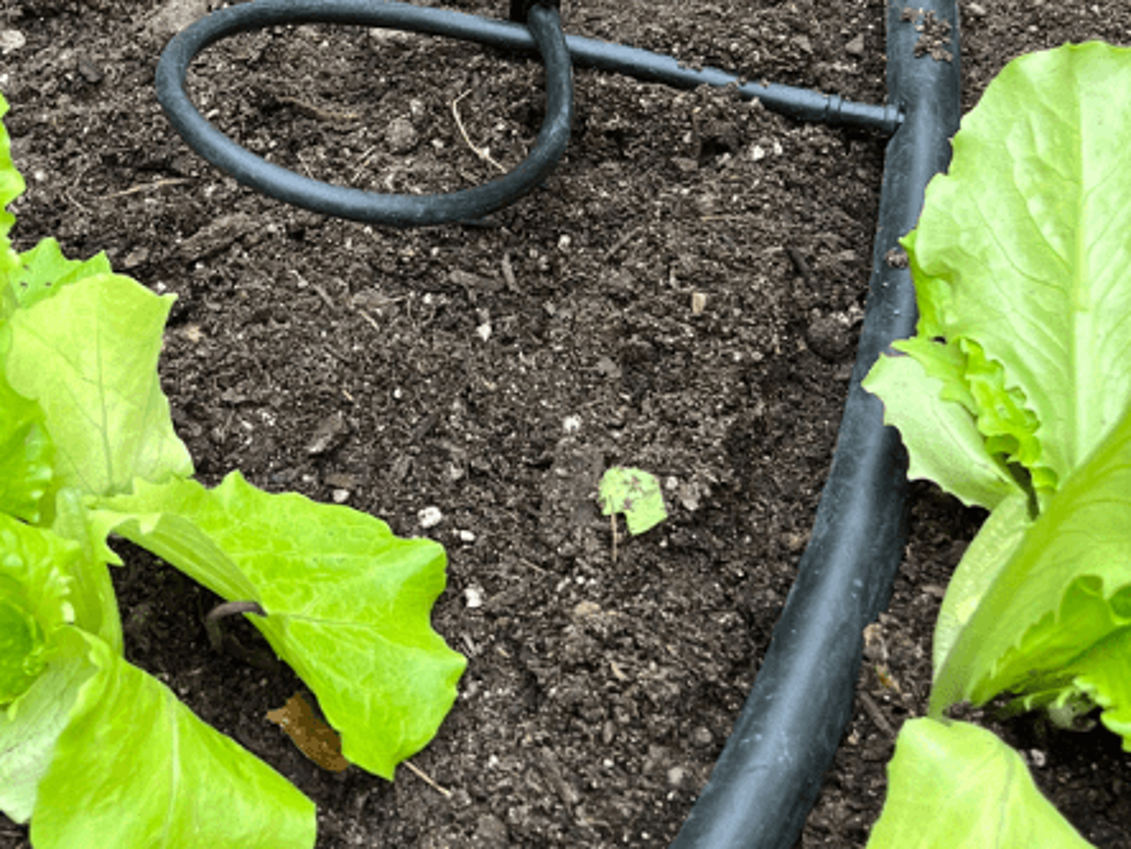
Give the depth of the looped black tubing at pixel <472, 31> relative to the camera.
621 millimetres.
